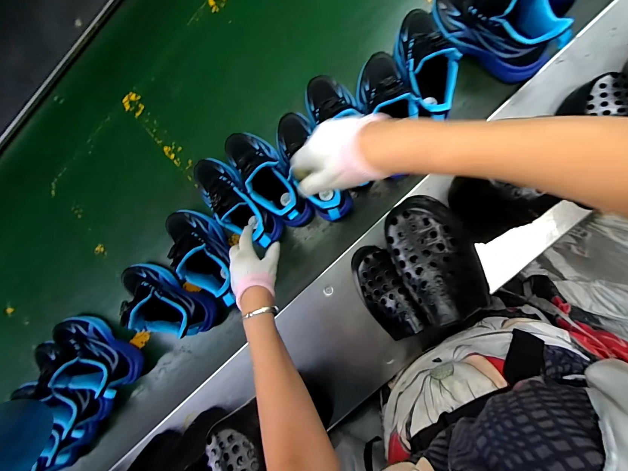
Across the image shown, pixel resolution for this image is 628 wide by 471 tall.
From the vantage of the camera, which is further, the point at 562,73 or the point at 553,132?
the point at 562,73

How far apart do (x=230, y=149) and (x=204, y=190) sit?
0.102 metres

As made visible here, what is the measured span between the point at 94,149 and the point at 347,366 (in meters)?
0.786

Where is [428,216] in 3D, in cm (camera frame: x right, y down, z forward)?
(13.4, -2.3, 32.8)

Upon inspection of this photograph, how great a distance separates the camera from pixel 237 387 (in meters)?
0.628

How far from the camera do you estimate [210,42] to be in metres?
0.649

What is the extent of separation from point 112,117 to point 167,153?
195 millimetres

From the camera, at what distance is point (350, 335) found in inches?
23.54

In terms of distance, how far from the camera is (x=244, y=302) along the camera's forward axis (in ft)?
1.394

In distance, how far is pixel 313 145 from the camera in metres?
0.290

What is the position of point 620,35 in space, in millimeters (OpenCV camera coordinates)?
(526, -343, 484)

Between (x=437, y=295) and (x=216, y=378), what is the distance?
1.762ft

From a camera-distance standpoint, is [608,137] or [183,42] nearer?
[608,137]

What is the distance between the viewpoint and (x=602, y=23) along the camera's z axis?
1.601ft

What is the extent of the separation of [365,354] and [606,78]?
0.621 metres

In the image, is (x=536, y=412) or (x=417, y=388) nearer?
(x=536, y=412)

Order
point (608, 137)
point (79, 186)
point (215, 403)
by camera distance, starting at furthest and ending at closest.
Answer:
point (79, 186) > point (215, 403) > point (608, 137)

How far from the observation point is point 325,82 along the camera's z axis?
0.537 metres

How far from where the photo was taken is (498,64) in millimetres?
500

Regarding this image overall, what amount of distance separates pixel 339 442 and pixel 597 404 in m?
0.531

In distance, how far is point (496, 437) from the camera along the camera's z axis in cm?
19.5

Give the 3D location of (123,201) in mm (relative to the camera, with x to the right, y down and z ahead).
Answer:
(-536, -96, 795)

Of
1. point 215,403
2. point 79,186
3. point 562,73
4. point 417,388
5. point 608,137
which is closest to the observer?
point 608,137
